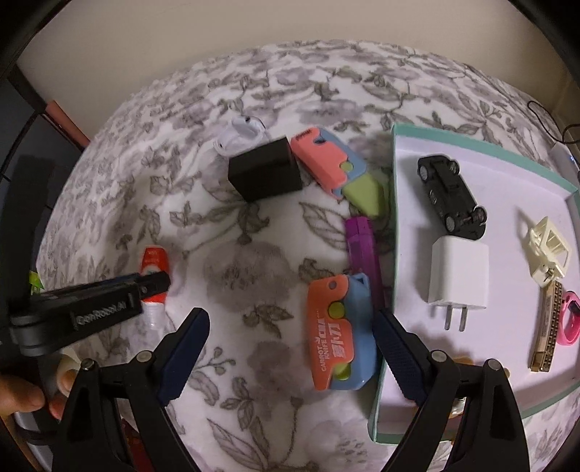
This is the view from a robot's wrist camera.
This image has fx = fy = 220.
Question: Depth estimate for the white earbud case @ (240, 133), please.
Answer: Maybe 21.2 centimeters.

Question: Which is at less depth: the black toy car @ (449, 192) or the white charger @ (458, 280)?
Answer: The closer one is the white charger.

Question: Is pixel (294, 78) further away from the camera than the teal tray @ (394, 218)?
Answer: yes

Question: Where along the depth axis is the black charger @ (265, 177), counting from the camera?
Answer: 15.9 centimeters.

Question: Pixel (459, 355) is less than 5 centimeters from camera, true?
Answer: no

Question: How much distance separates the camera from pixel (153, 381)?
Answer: It's 5.8 centimeters away.

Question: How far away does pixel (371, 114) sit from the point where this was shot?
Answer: It's 19.3 centimeters away.

